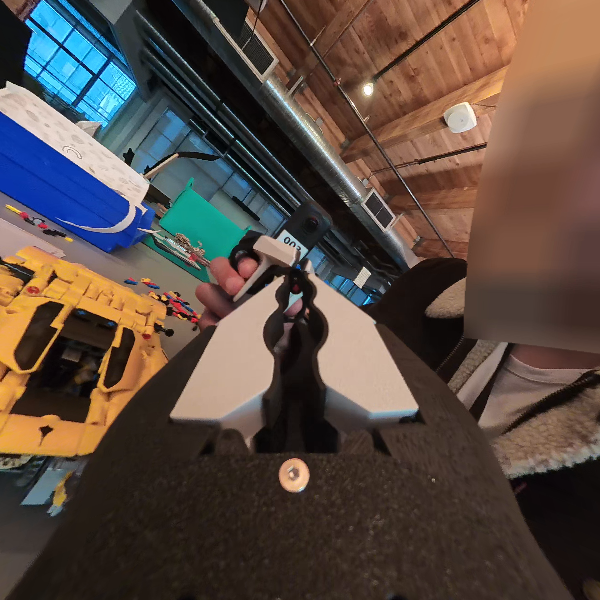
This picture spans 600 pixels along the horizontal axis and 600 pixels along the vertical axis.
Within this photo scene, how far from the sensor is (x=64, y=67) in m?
4.703

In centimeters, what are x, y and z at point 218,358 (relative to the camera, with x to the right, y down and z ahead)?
(-2.6, 1.9, 8.1)

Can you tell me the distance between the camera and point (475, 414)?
0.274 m

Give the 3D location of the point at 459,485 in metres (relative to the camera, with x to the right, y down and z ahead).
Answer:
(0.033, 0.038, 0.052)

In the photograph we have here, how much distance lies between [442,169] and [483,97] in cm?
143.7

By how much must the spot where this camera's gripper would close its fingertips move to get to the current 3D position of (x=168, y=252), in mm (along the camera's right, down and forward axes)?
(-451, -148, 713)

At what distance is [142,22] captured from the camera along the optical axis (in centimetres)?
405.9

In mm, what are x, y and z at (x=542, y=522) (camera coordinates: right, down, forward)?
(182, 168, 190)

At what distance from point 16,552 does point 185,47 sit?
6.322 meters

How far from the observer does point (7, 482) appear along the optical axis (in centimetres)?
11.7

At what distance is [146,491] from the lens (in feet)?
0.156

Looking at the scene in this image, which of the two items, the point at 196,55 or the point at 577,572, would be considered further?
the point at 196,55

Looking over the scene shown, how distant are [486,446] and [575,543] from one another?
233 millimetres

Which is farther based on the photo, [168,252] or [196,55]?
[196,55]

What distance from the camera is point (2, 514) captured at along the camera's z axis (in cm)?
10.7

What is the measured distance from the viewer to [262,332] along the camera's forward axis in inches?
3.60

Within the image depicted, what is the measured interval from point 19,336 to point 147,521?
0.128 meters

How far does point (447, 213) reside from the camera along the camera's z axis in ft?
12.920

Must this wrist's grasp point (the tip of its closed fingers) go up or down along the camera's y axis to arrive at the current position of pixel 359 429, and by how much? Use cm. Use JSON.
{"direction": "down", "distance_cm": 4.8}

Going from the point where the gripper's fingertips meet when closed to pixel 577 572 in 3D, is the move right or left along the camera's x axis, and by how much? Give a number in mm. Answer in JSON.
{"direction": "right", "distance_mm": 186}

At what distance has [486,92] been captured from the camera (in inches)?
82.50

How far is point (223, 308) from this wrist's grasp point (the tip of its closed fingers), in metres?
0.110

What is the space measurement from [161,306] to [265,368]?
0.248 metres

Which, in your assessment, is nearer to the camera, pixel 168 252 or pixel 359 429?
pixel 359 429

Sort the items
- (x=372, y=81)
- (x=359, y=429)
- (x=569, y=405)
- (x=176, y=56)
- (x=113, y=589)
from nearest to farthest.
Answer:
(x=113, y=589) → (x=359, y=429) → (x=569, y=405) → (x=372, y=81) → (x=176, y=56)

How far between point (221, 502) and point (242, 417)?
0.83 inches

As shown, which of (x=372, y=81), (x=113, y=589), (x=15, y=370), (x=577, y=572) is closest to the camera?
(x=113, y=589)
